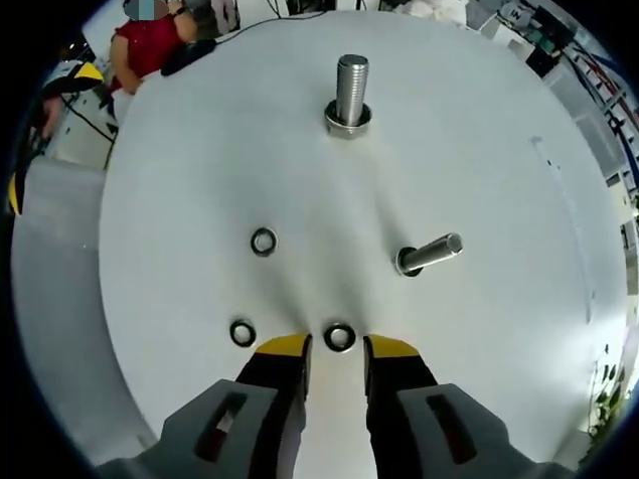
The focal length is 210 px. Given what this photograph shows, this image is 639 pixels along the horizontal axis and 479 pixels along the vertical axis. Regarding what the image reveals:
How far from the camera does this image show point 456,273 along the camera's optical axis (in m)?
0.129

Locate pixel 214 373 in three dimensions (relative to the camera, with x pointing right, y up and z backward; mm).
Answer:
(-78, -97, -120)

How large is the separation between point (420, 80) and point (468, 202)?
164mm

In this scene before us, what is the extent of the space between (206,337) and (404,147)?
21.1cm

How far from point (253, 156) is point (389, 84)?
163 mm

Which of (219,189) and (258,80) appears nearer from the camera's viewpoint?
(219,189)

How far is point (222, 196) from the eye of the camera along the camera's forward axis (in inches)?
5.93

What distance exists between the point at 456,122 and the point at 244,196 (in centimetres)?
21.5

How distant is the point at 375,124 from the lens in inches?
6.31

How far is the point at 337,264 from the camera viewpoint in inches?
5.30

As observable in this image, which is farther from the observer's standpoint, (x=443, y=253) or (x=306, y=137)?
(x=306, y=137)

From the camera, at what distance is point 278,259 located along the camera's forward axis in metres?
0.137

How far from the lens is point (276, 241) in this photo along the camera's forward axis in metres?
0.139

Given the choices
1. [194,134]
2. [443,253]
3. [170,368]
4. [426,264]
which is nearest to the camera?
[443,253]

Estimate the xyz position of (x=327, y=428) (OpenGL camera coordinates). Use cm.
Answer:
(0.4, -13.4, -10.7)

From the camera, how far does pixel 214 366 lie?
12.1 cm

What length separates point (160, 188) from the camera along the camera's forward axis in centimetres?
15.8

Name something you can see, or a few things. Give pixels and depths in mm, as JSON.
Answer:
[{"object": "white tabletop", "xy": [180, 149], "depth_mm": 167}, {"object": "large upright bolt", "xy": [347, 94], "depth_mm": 116}, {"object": "small upright bolt", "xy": [430, 255], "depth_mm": 90}]
